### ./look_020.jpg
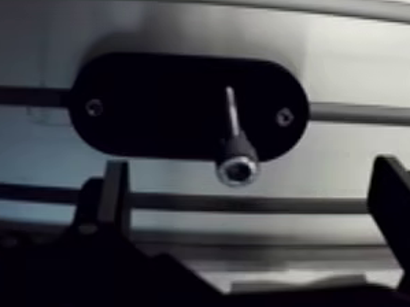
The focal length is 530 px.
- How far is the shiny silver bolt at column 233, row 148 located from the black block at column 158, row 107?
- About 4.5 cm
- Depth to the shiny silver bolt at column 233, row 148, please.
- About 18.8 cm
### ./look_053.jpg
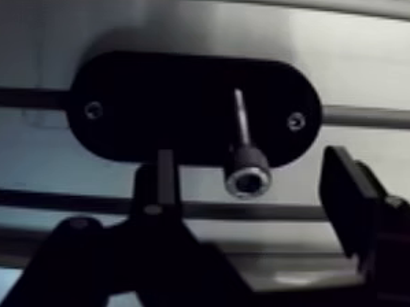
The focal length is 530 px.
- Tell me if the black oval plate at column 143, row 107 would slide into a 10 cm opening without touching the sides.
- Yes
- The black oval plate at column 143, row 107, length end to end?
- About 10.4 cm
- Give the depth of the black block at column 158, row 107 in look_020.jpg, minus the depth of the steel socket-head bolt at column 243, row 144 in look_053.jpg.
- 3.8 cm
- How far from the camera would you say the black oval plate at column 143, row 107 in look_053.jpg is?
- About 20.6 cm
